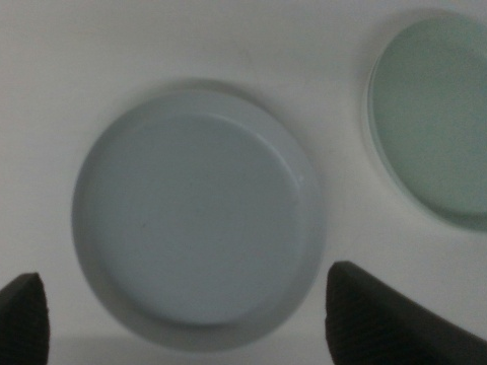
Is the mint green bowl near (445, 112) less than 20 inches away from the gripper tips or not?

Yes.

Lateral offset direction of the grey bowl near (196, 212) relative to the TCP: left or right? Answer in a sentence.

That's right.

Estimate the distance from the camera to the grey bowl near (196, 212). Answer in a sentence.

It's roughly 13.1 inches from the lens.

